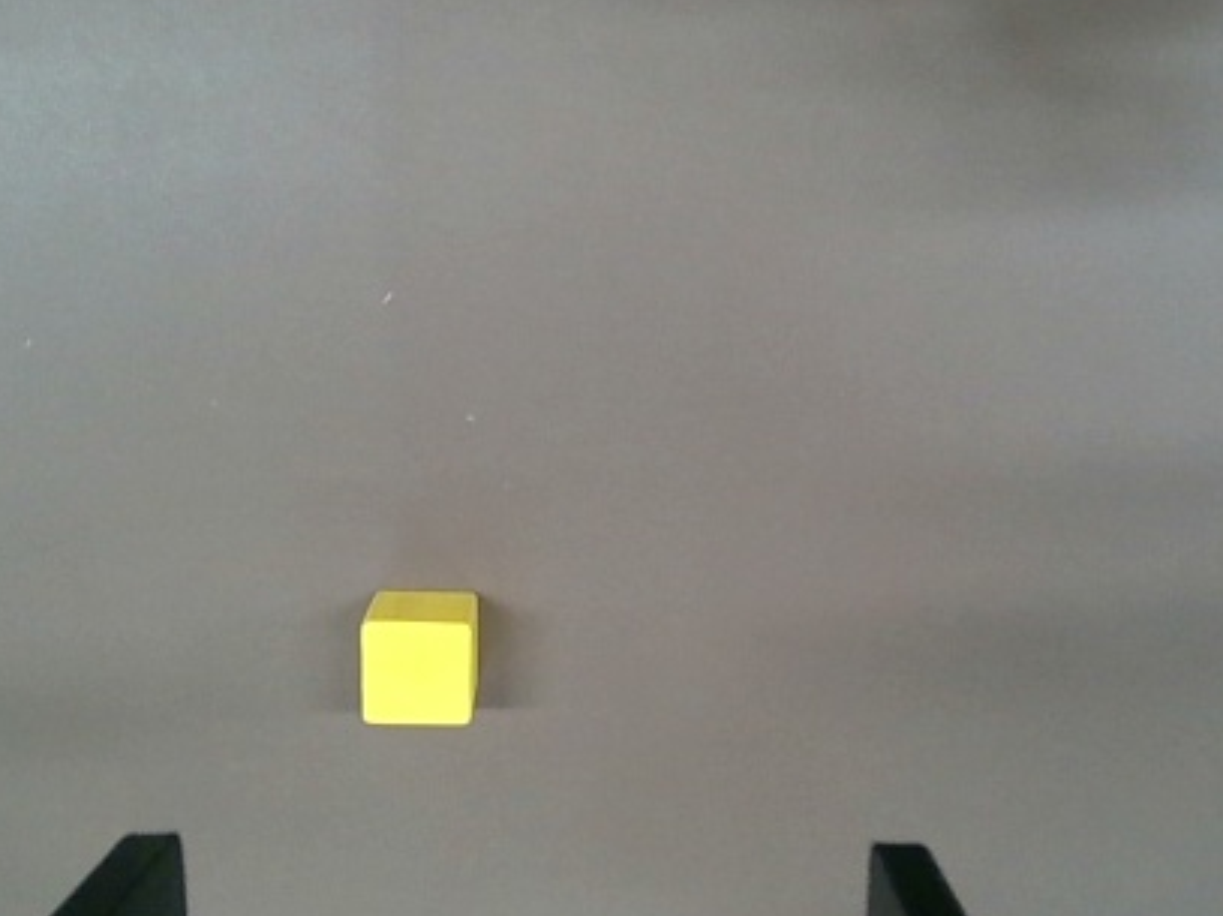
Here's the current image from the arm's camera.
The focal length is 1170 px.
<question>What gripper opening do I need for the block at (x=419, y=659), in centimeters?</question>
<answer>A grasp on the block at (x=419, y=659) requires a jaw opening of about 5.4 centimeters.</answer>
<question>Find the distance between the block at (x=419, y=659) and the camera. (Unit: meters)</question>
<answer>The block at (x=419, y=659) is at a depth of 0.526 meters.</answer>
